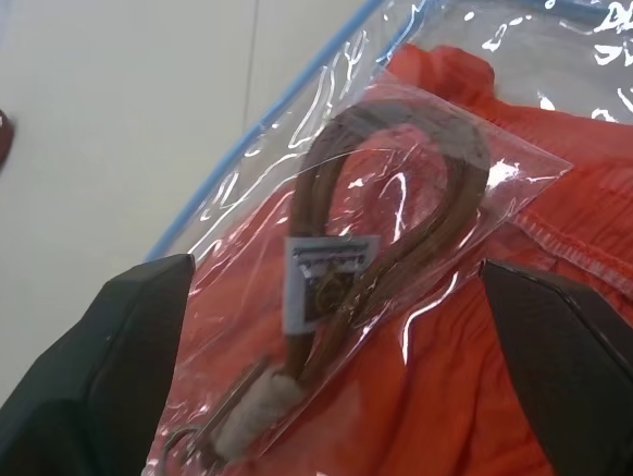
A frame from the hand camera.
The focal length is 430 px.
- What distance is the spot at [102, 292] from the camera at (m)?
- 0.077 meters or so.
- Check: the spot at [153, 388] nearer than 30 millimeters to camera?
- Nope.
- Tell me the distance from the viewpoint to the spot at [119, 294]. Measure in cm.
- Approximately 7.3 centimeters.
